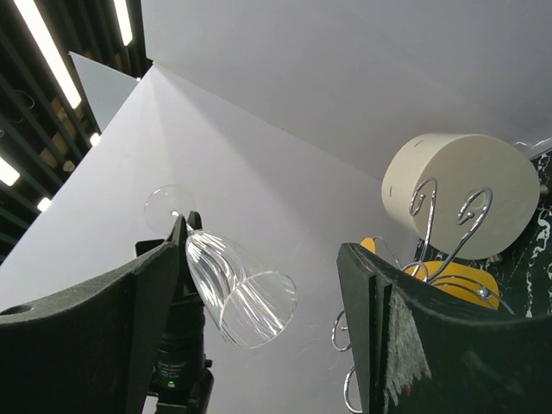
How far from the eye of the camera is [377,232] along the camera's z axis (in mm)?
1006

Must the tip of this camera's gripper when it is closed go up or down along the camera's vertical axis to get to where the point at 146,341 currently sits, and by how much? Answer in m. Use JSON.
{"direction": "down", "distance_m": 0.025}

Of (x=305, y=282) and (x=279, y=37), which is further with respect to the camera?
(x=305, y=282)

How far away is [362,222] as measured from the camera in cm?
100.4

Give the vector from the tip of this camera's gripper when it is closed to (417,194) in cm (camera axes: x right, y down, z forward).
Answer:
(26.2, -4.5, 46.3)

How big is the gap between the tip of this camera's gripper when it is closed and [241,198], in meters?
0.792

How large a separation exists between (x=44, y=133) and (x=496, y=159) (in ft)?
9.098

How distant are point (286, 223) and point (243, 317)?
2.466ft

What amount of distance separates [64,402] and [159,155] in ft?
2.970

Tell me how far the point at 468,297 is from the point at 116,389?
15.26 inches

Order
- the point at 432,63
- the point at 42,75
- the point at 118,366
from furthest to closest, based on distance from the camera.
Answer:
the point at 42,75, the point at 432,63, the point at 118,366

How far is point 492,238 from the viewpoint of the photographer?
633mm

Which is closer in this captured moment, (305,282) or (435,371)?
(435,371)

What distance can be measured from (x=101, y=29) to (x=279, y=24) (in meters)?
2.320

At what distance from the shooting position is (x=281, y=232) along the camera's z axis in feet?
3.067

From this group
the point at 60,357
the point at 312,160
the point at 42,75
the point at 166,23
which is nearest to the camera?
the point at 60,357

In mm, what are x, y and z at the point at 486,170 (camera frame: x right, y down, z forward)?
(378, -72, 604)

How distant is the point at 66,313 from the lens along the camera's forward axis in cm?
6.9

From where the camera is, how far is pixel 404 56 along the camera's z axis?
68.2 centimetres

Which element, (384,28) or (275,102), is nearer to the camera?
(384,28)

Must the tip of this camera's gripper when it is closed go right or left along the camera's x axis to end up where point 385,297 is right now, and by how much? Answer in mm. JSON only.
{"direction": "right", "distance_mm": 37}

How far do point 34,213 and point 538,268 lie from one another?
10.778 feet

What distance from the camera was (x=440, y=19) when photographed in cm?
59.5

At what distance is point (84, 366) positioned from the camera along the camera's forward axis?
7.1 cm

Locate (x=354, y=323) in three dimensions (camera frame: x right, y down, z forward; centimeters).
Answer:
(2.8, 4.1, 12.3)

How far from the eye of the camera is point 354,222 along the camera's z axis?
3.271 ft

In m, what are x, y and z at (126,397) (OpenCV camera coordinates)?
(-0.041, 0.051, 0.092)
